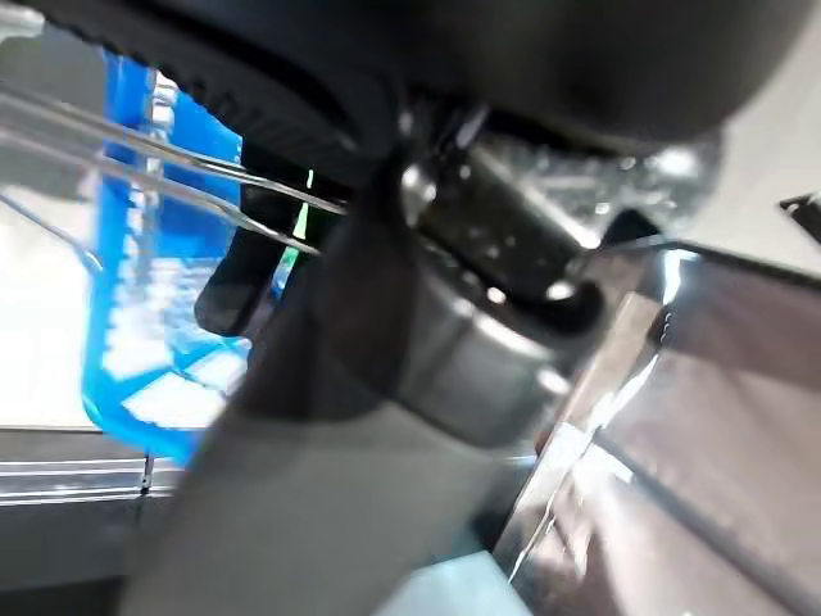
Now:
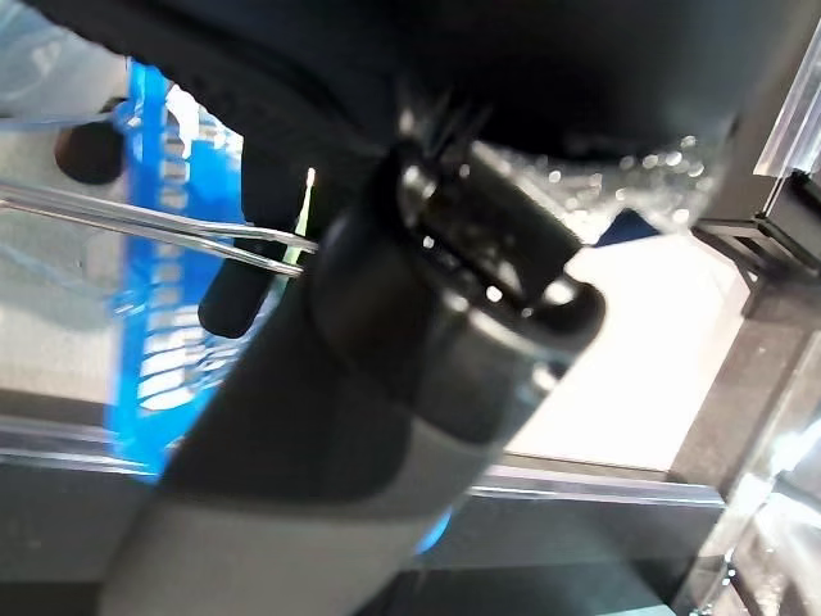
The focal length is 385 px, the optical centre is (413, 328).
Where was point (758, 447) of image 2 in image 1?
[571, 406]
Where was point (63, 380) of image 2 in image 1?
out of view
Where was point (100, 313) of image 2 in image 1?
out of view
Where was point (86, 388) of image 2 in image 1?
out of view
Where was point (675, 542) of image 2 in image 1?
[486, 497]
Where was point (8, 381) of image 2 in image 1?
out of view
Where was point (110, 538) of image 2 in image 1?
out of view
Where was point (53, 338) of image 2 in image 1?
out of view
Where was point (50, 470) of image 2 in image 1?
out of view
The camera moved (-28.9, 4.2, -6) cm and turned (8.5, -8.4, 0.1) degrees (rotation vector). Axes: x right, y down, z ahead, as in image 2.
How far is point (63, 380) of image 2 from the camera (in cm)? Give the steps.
Same point in image 1: out of view, so can't triangulate
Estimated depth ≈ 47.0 cm
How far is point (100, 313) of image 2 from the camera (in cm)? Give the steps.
Same point in image 1: out of view, so can't triangulate
Estimated depth ≈ 46.5 cm
